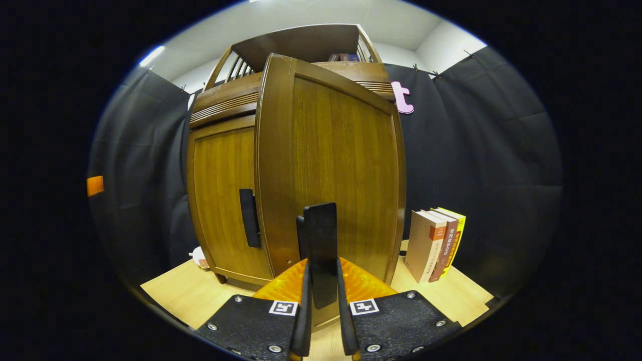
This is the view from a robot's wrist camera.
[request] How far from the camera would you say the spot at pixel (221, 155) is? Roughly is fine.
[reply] 35 cm
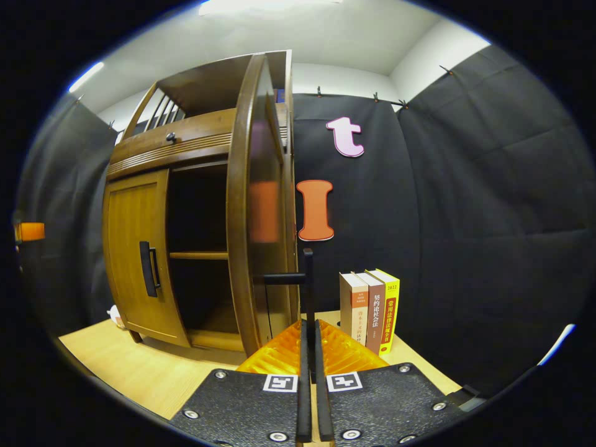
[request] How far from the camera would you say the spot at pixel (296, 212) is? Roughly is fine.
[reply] 96 cm
